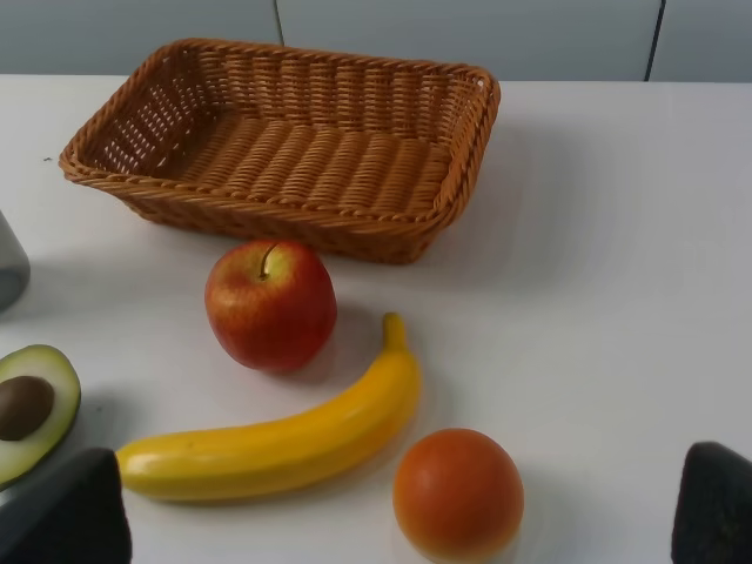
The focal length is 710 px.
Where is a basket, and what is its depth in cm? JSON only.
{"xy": [341, 153], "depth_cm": 57.4}
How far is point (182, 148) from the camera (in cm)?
59.0
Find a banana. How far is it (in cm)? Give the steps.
Pixel: (273, 457)
Edge pixels: (157, 498), (419, 365)
Apparent size = √((419 - 157)² + (498 - 365)²) = 294 px
Actual size ≈ 16.2 cm
Distance = focal length × actual size / apparent size = 710 × 16.2 / 294 = 39.1 cm
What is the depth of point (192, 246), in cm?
53.1
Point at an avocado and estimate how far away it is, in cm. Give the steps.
Pixel: (40, 387)
Edge pixels: (40, 346), (40, 461)
Apparent size = 461 - 346 = 115 px
Actual size ≈ 6.8 cm
Distance = focal length × actual size / apparent size = 710 × 6.8 / 115 = 42.0 cm
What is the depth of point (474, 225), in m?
0.53
